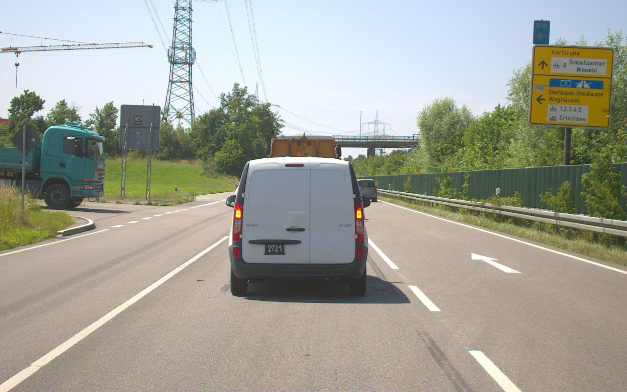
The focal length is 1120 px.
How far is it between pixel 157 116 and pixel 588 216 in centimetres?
4204

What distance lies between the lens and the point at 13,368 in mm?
8787

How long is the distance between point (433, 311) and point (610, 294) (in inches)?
144

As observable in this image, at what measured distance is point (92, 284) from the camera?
619 inches

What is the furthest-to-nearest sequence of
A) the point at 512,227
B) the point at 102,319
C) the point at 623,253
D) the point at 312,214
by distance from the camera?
the point at 512,227
the point at 623,253
the point at 312,214
the point at 102,319

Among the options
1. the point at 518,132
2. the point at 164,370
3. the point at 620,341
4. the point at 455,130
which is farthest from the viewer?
the point at 455,130

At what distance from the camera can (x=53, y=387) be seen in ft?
26.3

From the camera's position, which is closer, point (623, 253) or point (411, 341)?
point (411, 341)

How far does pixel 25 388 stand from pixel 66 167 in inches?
1516

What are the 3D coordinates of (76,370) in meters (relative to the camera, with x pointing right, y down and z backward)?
(-1.84, 1.38, -8.74)

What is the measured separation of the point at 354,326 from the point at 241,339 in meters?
1.39

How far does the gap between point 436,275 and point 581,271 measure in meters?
2.97

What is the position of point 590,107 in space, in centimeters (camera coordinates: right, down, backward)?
(868, -260, -3474)

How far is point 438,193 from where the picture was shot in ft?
204

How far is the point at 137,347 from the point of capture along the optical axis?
996 cm

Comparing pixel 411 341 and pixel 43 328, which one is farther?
pixel 43 328

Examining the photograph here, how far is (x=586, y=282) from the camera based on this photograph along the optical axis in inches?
669

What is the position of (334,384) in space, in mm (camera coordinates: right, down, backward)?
(172, 1411, -8274)

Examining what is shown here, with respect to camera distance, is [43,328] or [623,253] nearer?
[43,328]

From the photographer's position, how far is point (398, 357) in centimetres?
950

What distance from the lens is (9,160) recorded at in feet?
150

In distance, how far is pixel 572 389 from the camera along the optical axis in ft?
27.0

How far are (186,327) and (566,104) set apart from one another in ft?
84.2
